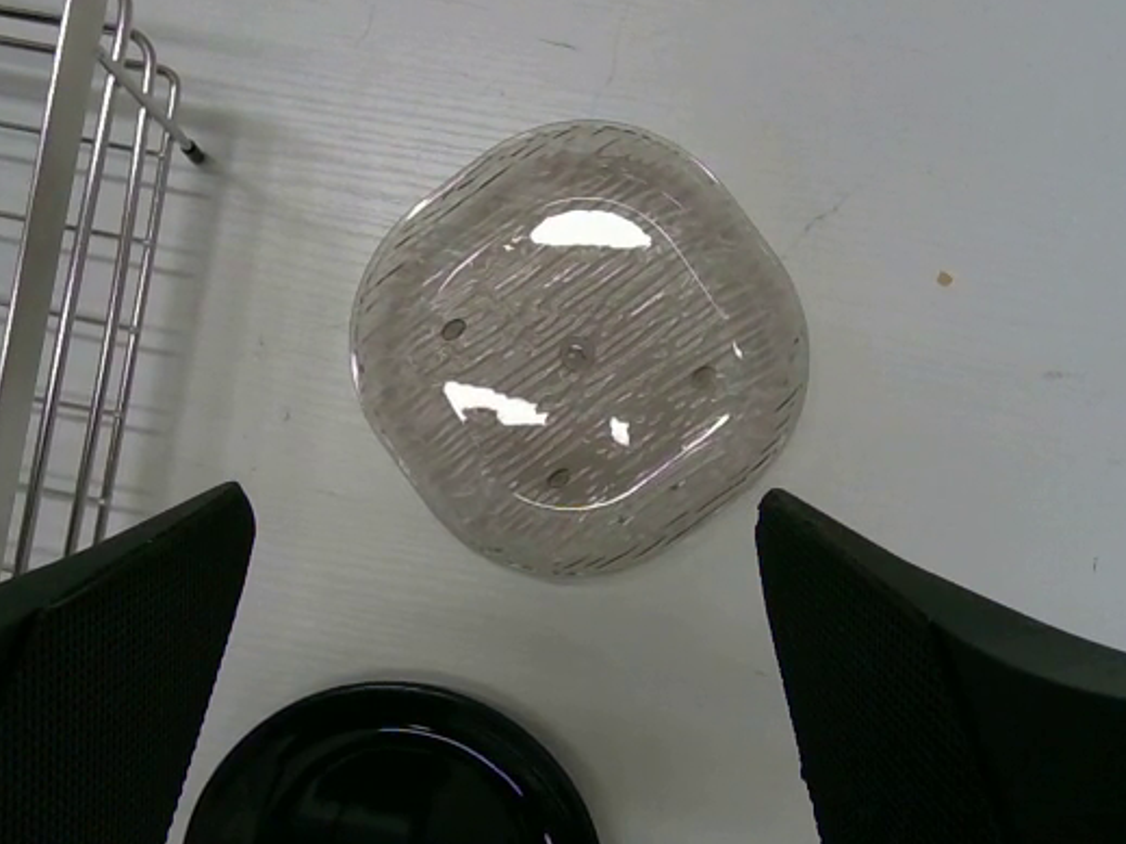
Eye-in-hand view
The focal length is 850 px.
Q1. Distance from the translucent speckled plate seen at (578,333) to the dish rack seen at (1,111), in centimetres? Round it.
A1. around 23 centimetres

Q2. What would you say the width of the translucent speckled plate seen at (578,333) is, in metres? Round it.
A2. around 0.15 metres

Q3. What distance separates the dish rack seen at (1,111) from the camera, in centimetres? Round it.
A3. around 32 centimetres

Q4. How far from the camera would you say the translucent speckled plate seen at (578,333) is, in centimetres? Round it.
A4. around 31 centimetres

